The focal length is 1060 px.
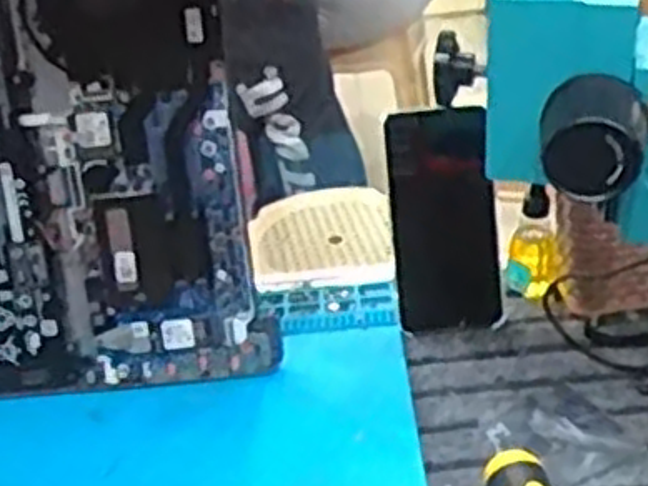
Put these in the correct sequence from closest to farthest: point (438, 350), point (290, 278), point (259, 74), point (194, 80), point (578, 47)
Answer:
point (578, 47) → point (194, 80) → point (438, 350) → point (290, 278) → point (259, 74)

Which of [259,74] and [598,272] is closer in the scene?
[598,272]

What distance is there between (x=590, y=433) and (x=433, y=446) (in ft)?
0.333

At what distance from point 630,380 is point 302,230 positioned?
927 mm

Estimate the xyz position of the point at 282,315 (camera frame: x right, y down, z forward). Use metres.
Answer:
(-0.032, 0.056, 0.813)

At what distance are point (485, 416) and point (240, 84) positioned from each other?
1127mm

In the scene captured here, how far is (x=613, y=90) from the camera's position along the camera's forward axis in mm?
514

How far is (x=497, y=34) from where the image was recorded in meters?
0.520

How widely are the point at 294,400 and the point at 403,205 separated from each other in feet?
0.524

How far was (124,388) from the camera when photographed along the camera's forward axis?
751 mm

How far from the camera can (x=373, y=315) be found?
80.3cm

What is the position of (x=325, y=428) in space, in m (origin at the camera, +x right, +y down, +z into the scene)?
(0.001, 0.122, 0.689)

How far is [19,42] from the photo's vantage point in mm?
696

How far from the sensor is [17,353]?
0.745 meters

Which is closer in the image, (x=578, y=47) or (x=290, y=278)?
(x=578, y=47)

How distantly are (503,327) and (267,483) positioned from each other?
0.222m

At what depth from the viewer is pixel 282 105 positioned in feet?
5.911

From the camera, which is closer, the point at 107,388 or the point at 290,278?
the point at 107,388

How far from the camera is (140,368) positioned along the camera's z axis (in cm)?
75.0

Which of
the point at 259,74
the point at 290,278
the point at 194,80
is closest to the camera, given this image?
the point at 194,80

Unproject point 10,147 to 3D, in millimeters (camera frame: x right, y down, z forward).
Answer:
(-209, -64, 711)

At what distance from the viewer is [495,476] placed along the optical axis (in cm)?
60.8

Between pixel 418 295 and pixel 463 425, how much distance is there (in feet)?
0.380
